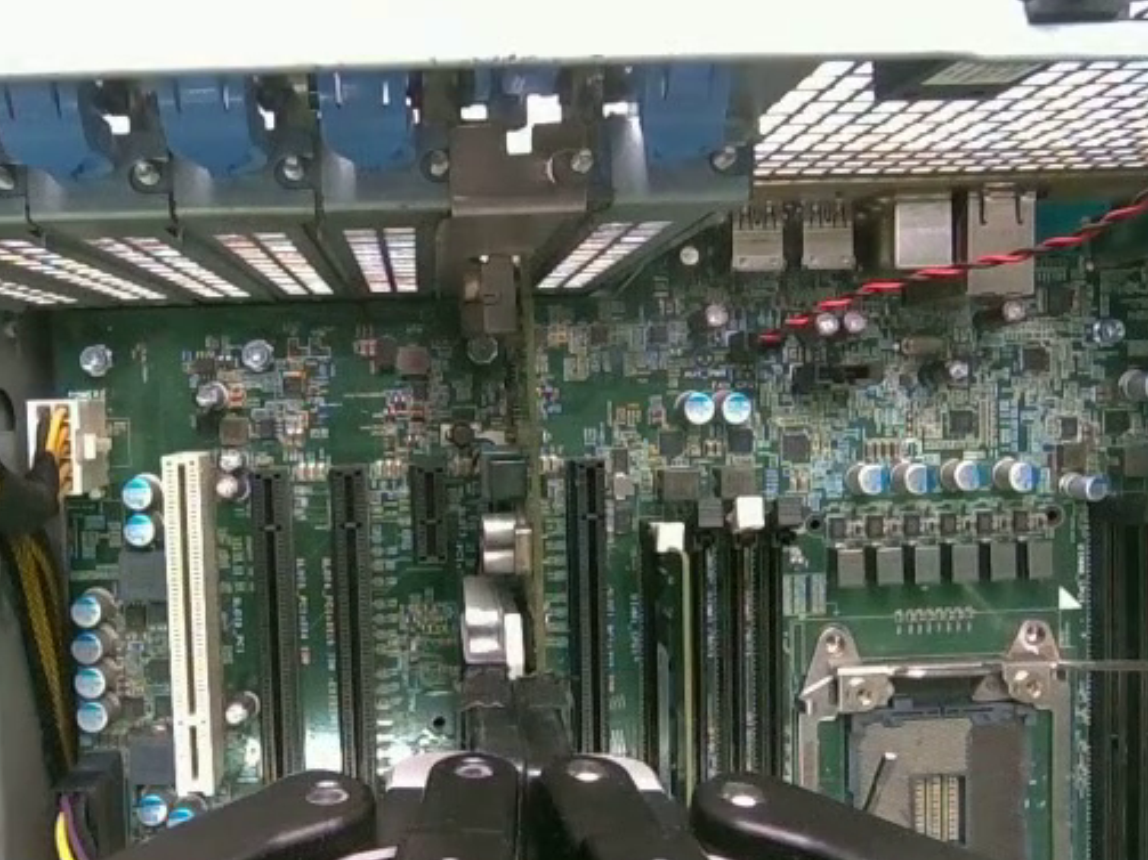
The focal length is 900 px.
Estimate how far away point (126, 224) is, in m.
0.131
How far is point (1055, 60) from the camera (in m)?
0.089
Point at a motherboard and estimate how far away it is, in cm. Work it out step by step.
Pixel: (793, 555)
Opposite edges: (70, 544), (1142, 562)
Size in pixels = √((1142 - 70)² + (562 - 544)²) = 1072 px
Real size ≈ 28.5 cm
Distance from the camera = focal length · real size / size in pixels = 900 · 28.5 / 1072 = 23.9 cm
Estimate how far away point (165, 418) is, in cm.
23.2
